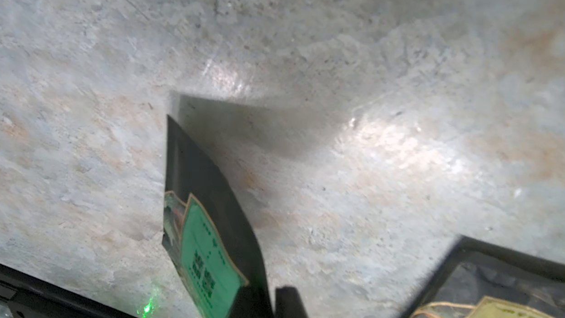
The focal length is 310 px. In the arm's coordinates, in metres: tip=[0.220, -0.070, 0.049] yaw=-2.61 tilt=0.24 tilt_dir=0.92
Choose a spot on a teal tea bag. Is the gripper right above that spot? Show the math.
Teal tea bag: at (209, 257)
Spot straight below the gripper: (288, 199)
Gap right in the image: about -0.022 m
Gap up in the image: about 0.002 m
Image right, in the arm's axes = (cos(yaw), sin(yaw)) = (cos(-2.61), sin(-2.61)) = (-0.862, -0.507)
Image up, in the arm's axes = (-sin(yaw), cos(yaw)) = (0.507, -0.862)
Move = gap right * image right + gap up * image up = -0.022 * (-0.862, -0.507) + 0.002 * (0.507, -0.862) = (0.020, 0.009) m
Goal = tip + move = (0.220, -0.070) + (0.020, 0.009) = (0.240, -0.061) m
Distance to move = sqrt(0.020^2 + 0.009^2) = 0.022 m
Lined up (within 0.02 m)? 0.022 >= 0.02, so no
